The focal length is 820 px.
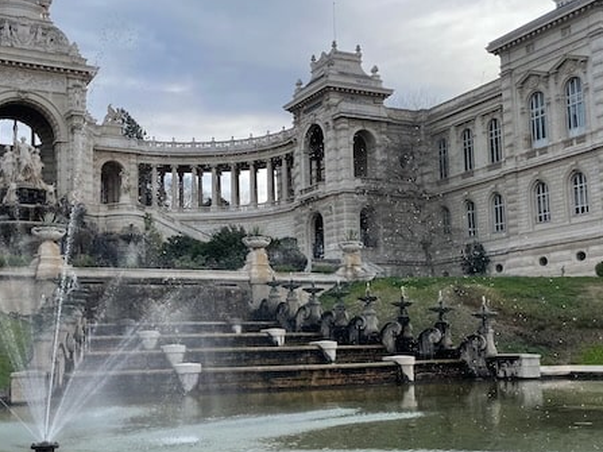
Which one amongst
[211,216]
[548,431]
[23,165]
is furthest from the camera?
[211,216]

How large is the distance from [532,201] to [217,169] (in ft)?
115

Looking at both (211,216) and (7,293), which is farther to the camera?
(211,216)

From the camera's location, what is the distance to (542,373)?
21.4 meters

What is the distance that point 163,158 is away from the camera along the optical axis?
7801 centimetres

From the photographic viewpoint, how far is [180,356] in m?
19.6

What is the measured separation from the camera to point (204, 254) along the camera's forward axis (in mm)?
55278

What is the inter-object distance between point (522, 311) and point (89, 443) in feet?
74.4

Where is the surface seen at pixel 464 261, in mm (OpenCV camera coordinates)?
(11336, 2456, 57409)

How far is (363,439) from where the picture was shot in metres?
11.2

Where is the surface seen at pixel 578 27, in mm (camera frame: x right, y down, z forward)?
(16360, -11723, 49481)

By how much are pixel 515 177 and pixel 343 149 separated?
13.8m

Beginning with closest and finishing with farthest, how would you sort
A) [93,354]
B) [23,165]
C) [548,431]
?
1. [548,431]
2. [93,354]
3. [23,165]

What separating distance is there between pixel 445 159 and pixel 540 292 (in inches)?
1270

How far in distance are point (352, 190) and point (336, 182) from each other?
1.62m

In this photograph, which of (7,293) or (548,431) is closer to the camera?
(548,431)

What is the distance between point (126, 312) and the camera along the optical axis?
29.9 meters

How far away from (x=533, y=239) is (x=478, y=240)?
26.1 feet

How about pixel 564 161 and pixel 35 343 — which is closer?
pixel 35 343

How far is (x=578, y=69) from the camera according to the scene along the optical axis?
162 ft

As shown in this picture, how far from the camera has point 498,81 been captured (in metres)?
58.3

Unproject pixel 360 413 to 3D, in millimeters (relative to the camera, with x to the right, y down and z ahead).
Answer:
(1048, 3321, 14483)

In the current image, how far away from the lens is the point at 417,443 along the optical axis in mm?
10679
